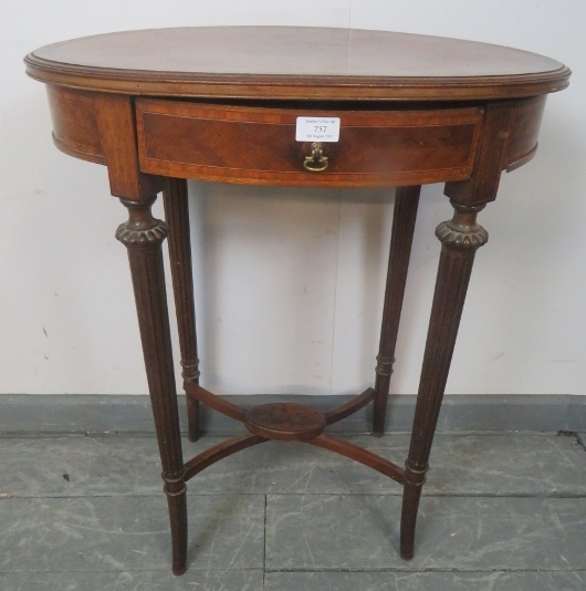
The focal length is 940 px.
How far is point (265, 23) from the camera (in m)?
1.396
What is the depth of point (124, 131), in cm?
104.5
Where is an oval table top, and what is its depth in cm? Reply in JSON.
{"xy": [294, 66], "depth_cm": 104.7}
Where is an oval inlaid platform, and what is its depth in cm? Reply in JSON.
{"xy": [285, 422], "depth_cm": 149.0}
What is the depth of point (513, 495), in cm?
155.5
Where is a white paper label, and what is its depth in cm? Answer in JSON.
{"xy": [317, 130], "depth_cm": 100.9}
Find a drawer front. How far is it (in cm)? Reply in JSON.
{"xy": [282, 155], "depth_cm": 102.7}
